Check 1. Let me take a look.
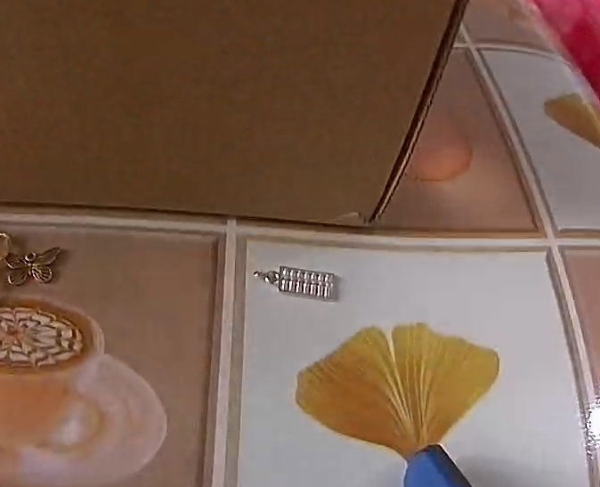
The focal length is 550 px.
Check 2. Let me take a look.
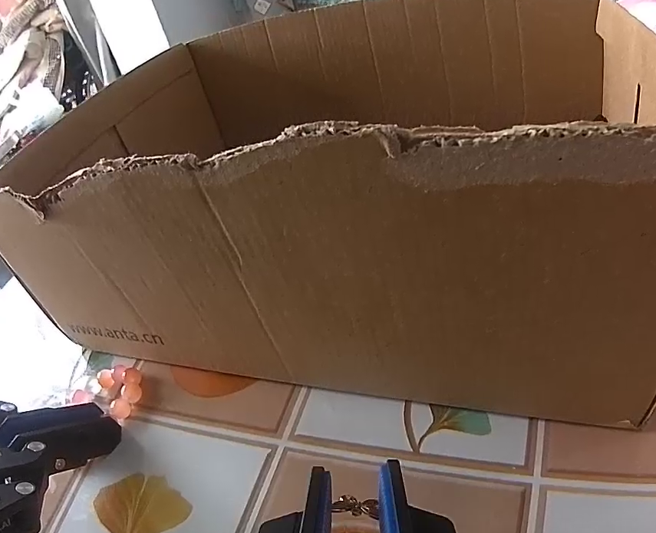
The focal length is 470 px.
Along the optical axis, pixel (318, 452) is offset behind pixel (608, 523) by 2.0 inches.
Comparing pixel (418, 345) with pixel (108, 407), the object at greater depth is pixel (108, 407).
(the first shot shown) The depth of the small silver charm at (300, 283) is 5.5 inches.
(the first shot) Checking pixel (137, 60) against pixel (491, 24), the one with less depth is pixel (137, 60).
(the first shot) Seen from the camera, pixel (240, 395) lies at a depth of 4.8 inches.
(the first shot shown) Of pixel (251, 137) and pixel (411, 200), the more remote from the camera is pixel (411, 200).
